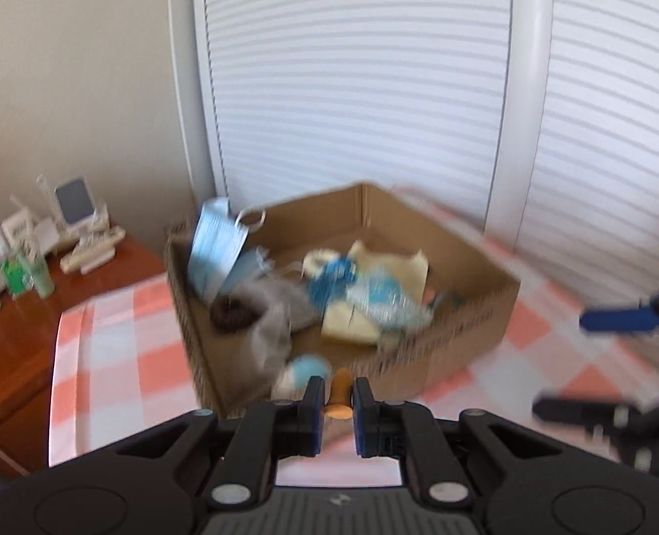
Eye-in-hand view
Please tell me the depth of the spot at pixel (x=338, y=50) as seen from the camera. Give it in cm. The z-distance from the camera to the spot at pixel (x=338, y=50) is 55.0cm.
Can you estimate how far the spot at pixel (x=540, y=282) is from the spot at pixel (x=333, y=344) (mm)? As the crow flies, the spot at pixel (x=333, y=344) to the spot at pixel (x=540, y=282) is 259mm.
